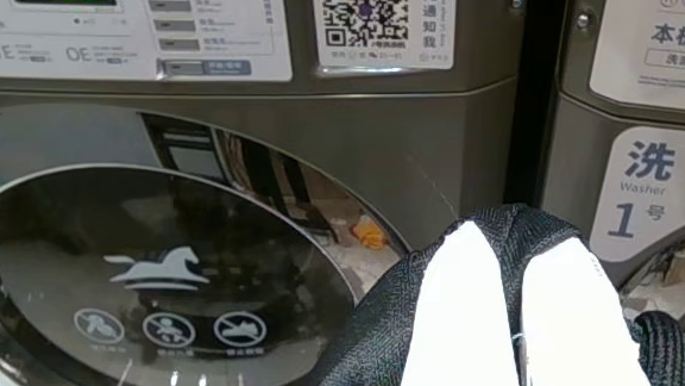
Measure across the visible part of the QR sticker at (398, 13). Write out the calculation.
Actual span ≈ 9.7 cm
Opposite edges: (317, 12), (455, 14)
Span in pixels = √((455 − 317)² + (14 − 12)²) = 138 px
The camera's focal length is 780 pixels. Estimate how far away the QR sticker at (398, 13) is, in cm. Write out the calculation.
Depth = focal length × actual span / span in pixels = 780 × 9.7 / 138 = 54.8 cm
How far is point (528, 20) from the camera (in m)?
0.616
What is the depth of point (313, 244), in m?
0.734
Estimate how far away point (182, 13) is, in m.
0.535
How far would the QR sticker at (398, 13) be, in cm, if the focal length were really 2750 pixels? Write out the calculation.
Depth = focal length × actual span / span in pixels = 2750 × 9.7 / 138 = 193.3 cm
